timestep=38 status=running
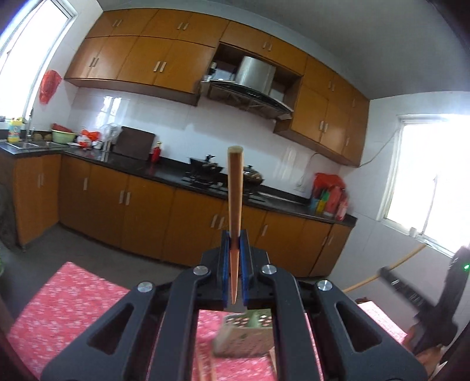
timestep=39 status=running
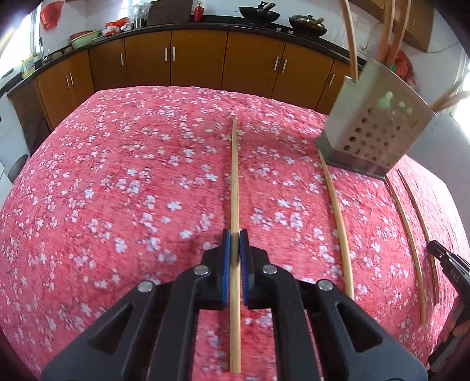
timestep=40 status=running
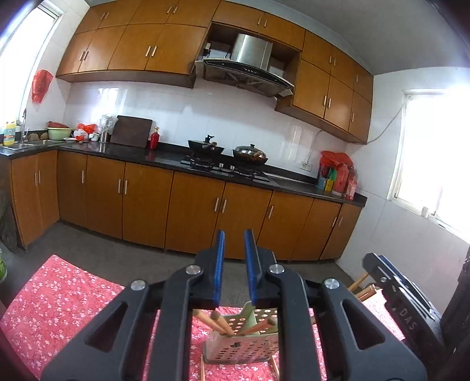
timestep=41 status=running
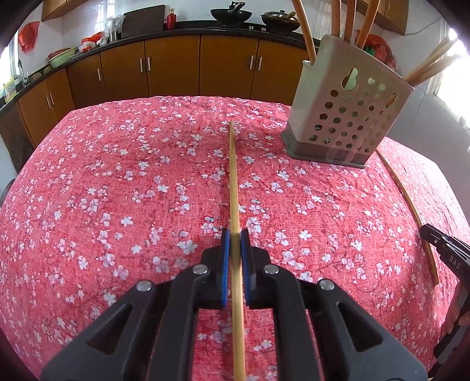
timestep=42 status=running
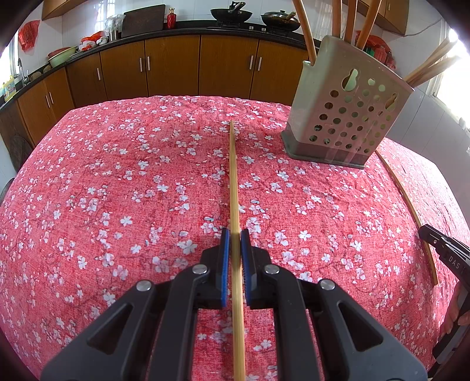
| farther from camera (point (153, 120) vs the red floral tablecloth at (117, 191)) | point (153, 120) |
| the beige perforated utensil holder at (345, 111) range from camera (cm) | 15 |
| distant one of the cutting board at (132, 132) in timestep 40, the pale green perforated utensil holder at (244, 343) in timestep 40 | cutting board |
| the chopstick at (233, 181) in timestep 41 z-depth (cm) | 16 |
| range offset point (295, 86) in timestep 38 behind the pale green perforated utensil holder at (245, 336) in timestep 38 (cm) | 136 |
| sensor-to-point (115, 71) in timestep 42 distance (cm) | 88 |
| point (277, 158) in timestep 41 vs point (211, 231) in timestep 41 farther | point (277, 158) in timestep 41 |
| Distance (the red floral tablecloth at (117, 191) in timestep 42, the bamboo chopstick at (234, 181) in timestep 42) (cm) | 11 |
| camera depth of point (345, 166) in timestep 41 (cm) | 21 |
